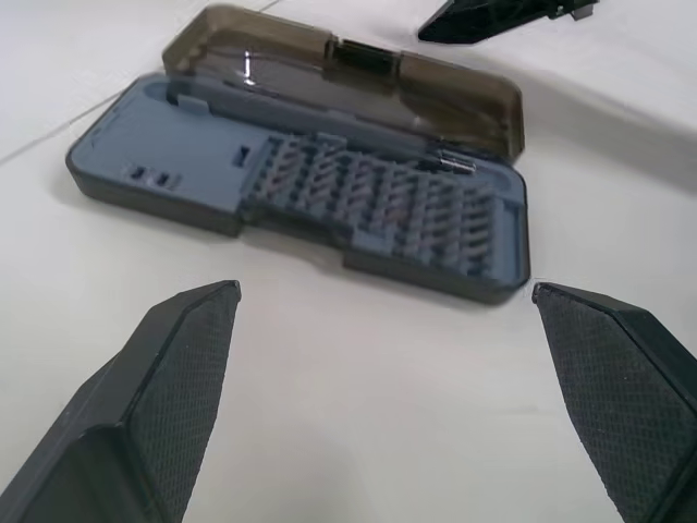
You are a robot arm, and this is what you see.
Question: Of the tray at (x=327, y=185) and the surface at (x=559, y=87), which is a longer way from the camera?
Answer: surface at (x=559, y=87)

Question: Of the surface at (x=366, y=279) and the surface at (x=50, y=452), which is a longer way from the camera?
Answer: surface at (x=366, y=279)

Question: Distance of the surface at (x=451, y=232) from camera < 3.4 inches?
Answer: no

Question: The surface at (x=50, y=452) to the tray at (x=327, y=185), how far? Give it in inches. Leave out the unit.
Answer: 6.1

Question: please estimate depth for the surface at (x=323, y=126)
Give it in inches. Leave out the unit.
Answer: 8.3

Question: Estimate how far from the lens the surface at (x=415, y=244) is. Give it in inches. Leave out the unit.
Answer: 7.2

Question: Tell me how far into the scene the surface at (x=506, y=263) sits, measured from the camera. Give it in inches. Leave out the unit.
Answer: 7.3

